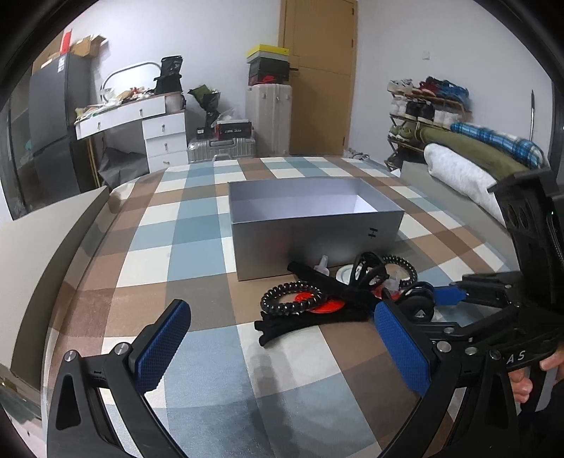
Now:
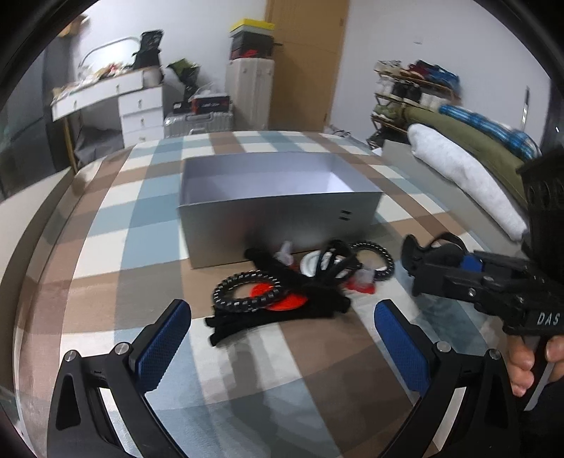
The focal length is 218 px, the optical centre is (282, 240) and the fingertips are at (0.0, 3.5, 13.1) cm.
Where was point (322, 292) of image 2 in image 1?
[357, 297]
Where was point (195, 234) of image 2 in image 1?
[245, 249]
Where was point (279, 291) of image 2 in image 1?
[320, 297]
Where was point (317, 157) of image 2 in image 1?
[343, 181]
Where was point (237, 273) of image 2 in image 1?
[281, 284]
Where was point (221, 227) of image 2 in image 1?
[269, 243]
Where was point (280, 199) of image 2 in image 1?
[314, 219]
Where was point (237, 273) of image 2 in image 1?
[282, 284]
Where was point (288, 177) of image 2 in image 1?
[318, 200]
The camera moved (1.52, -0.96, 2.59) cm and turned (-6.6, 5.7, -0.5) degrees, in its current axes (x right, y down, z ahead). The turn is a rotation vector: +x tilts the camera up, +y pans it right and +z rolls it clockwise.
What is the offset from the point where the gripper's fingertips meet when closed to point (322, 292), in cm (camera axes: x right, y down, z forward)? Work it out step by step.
Match in image 1: (357, 297)
Lens distortion: too large to triangulate
Estimated depth ≈ 14.5 cm
Right of the camera = (x - centre x) · depth / focal length = (322 - 282) · 14.5 / 218 = 2.7 cm
Down from the camera = (y - centre y) · depth / focal length = (292 - 240) · 14.5 / 218 = 3.5 cm
Offset = (right, down, depth) - fingertips = (2.7, 3.5, 14.5) - (0.0, 3.5, 13.1) = (2.7, 0.0, 1.4) cm
If I closed now, would that point be between the fingertips? maybe
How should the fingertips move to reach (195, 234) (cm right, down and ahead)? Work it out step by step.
Match in image 1: (245, 249)
Lens distortion: too large to triangulate
Estimated depth ≈ 15.5 cm
Right of the camera ≈ -6.5 cm
Down from the camera ≈ -0.5 cm
Offset = (right, down, depth) - fingertips = (-6.5, -0.5, 15.5) - (0.0, 3.5, 13.1) = (-6.5, -4.0, 2.4) cm
If I closed now, would that point be between the fingertips? no
